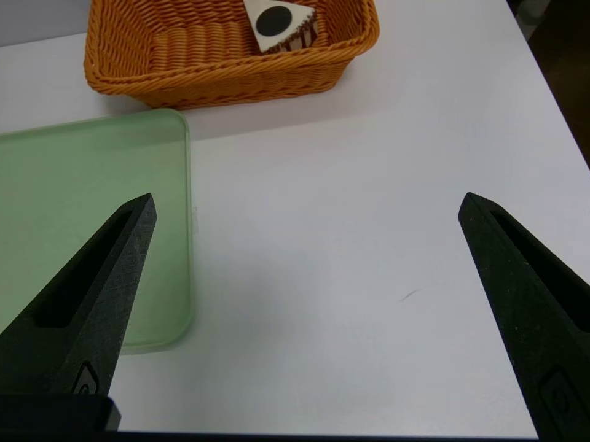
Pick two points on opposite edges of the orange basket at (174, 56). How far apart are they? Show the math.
Actual size ≈ 27.8 cm
Edges: (85, 54), (359, 54)
Size in pixels = 359 − 85 = 274 px
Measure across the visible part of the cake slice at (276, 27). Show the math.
Actual size ≈ 7.1 cm
Edges: (252, 27), (317, 27)
Size in pixels = 317 − 252 = 65 px
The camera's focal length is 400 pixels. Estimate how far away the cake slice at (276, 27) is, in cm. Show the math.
Distance from the camera = focal length × actual size ÷ size in pixels = 400 × 7.1 ÷ 65 = 43.7 cm
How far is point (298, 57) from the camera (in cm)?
37.4
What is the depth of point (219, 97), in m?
0.456
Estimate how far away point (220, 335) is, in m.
0.366
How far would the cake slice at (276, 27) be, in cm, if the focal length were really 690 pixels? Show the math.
Distance from the camera = focal length × actual size ÷ size in pixels = 690 × 7.1 ÷ 65 = 75.4 cm
